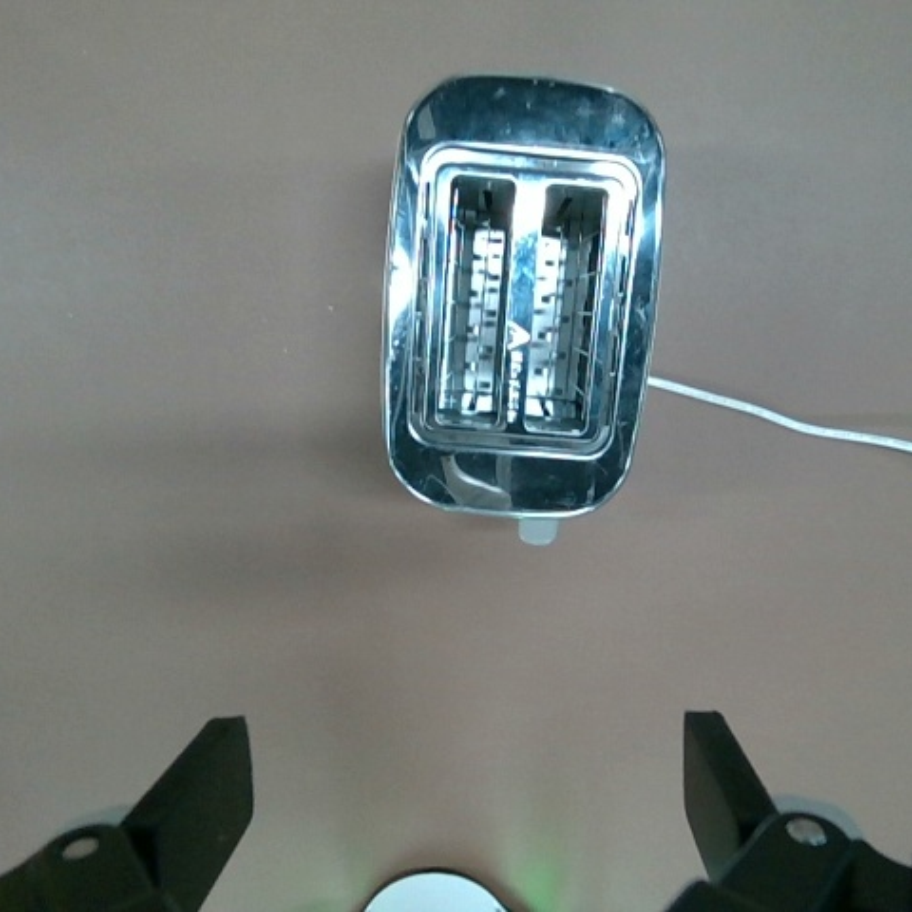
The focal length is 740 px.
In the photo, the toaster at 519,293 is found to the right of the gripper.
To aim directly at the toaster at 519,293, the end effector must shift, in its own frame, up.
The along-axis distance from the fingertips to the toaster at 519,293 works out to 26.5 centimetres.
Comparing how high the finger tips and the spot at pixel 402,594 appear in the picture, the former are lower.
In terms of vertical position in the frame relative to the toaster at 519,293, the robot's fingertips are further down.
